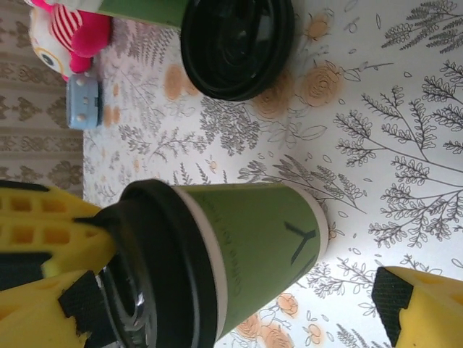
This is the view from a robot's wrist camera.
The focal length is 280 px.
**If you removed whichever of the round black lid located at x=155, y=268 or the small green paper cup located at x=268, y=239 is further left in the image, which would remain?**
the small green paper cup

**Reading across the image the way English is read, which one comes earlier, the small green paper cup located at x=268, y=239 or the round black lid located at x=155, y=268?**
the round black lid

